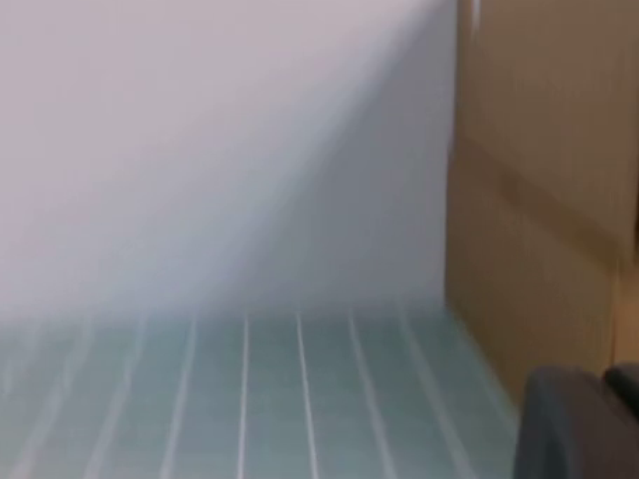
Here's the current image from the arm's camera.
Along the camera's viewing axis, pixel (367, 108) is 0.69 m out.
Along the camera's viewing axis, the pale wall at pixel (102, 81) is 0.67 m out.
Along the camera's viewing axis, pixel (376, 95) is 0.69 m out.
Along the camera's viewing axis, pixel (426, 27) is 0.68 m out.
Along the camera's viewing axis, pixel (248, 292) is 0.74 m out.
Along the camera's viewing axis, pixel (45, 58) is 0.66 m out.
